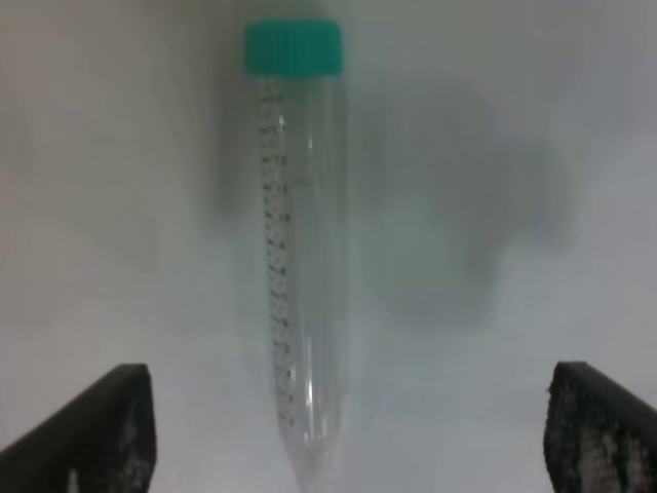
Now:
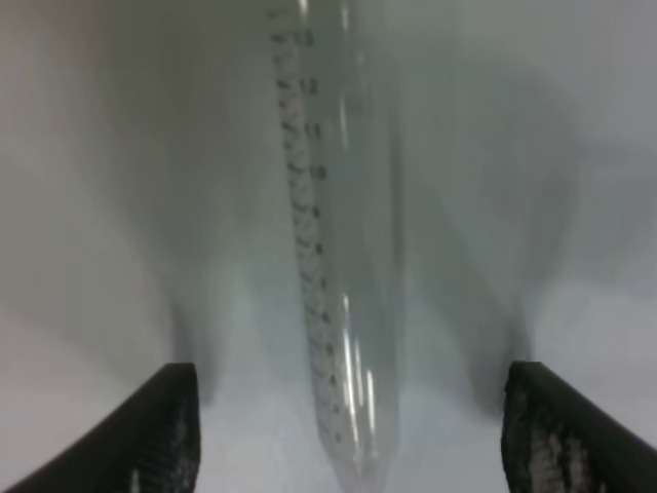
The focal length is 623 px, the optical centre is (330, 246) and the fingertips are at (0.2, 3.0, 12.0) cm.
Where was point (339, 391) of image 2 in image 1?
[294, 383]
